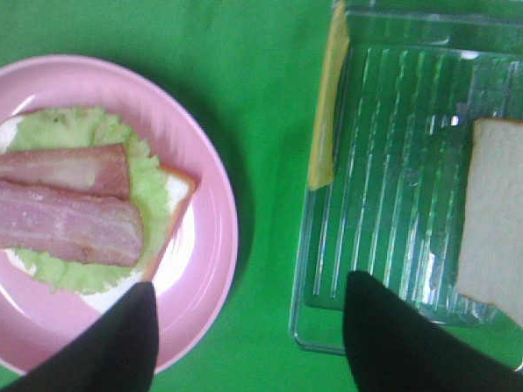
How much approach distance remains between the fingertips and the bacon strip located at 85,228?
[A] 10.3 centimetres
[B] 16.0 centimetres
B

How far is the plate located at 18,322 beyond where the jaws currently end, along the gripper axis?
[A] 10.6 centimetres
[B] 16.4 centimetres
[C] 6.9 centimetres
B

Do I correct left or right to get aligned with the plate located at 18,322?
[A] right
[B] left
B

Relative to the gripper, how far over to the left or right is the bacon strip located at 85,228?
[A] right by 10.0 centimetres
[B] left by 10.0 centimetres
B

